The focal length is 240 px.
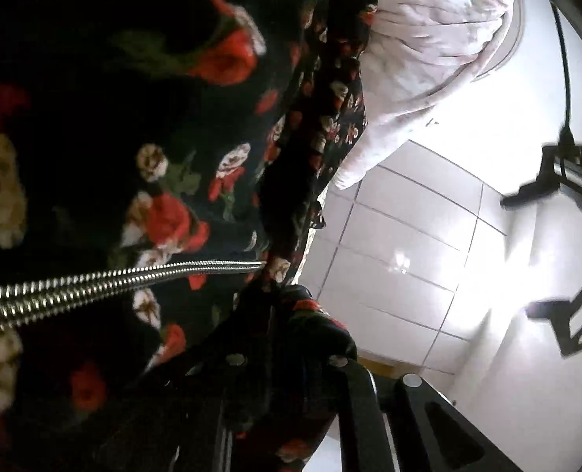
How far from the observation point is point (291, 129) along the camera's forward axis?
0.139 metres

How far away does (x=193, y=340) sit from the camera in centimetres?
8.1

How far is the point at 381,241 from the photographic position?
7.097ft

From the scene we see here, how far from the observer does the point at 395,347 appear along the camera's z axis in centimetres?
210.3

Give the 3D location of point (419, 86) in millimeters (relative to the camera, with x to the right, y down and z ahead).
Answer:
(278, -329, 401)

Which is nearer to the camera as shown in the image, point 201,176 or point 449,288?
point 201,176

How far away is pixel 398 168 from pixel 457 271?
1.206m

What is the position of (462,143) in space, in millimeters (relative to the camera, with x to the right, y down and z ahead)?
(1607, -895, 1747)

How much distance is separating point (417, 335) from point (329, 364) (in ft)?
8.375

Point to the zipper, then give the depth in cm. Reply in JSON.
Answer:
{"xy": [124, 283], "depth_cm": 4.9}

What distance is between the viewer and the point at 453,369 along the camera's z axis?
1.983m

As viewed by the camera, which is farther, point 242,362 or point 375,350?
point 375,350

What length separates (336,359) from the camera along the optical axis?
0.081m

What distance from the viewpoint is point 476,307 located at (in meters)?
1.995

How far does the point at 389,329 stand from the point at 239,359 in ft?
7.968

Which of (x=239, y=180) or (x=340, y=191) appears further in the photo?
(x=340, y=191)

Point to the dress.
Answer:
(179, 198)

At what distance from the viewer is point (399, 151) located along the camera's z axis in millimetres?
2166

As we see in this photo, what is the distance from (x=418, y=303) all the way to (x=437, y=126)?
1687 millimetres
